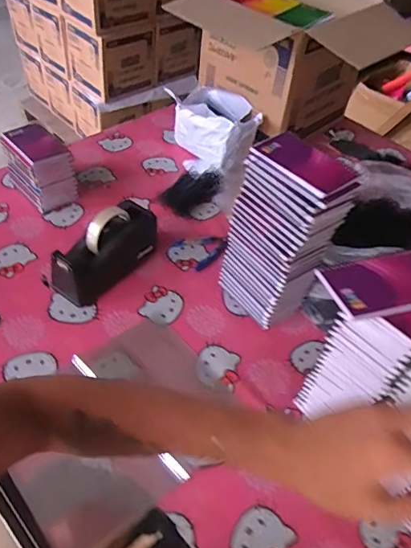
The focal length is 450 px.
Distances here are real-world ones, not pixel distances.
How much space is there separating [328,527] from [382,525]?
0.229 ft

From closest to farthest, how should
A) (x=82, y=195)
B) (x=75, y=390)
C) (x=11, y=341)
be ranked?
(x=75, y=390) → (x=11, y=341) → (x=82, y=195)

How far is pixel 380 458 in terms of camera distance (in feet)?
1.02

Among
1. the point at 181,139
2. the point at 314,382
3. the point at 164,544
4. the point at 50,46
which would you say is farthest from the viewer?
the point at 50,46

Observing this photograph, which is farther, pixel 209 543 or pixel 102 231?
pixel 102 231

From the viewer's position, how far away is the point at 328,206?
59.4 centimetres

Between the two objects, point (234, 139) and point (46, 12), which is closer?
point (234, 139)

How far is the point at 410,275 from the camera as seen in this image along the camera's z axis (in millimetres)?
530

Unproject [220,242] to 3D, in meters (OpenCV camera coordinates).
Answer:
(0.029, -0.063, 0.927)

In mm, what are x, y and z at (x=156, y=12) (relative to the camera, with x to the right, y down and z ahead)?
(-245, -1288, 2330)

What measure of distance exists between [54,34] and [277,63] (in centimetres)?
194.1

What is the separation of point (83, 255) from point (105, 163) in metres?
0.41

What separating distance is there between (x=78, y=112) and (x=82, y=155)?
182.8 cm

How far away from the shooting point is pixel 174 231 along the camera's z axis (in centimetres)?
95.1

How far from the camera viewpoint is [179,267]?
87.2 cm

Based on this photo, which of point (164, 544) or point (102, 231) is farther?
point (102, 231)

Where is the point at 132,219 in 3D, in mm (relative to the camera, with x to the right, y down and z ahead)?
(-133, -96, 815)

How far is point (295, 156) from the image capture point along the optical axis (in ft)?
2.13

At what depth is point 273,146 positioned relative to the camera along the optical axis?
65.4 cm

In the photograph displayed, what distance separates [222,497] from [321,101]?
978mm

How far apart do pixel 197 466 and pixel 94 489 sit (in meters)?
0.14

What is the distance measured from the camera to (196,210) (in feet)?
3.26

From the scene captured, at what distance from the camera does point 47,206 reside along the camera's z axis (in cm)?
94.2
